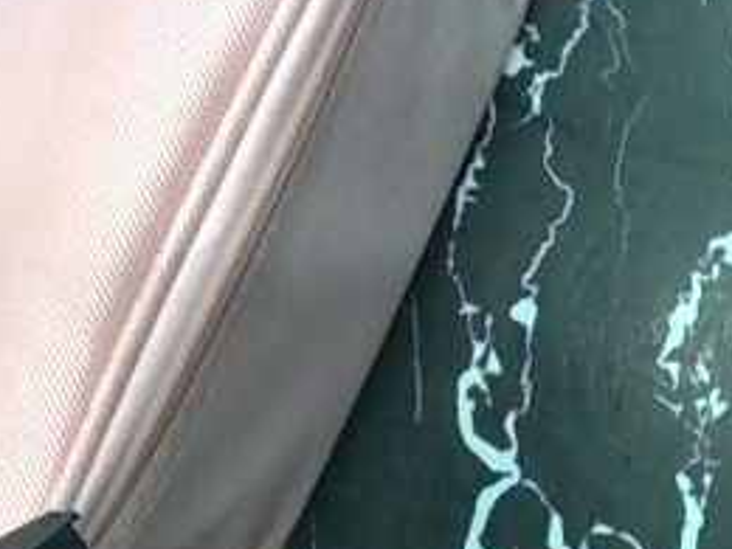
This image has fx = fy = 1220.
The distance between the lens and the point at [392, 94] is 11 in.
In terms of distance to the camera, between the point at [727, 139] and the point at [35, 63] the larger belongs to the point at [727, 139].
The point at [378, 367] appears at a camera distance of 13 in.
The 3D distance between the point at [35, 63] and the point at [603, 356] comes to 6 in.
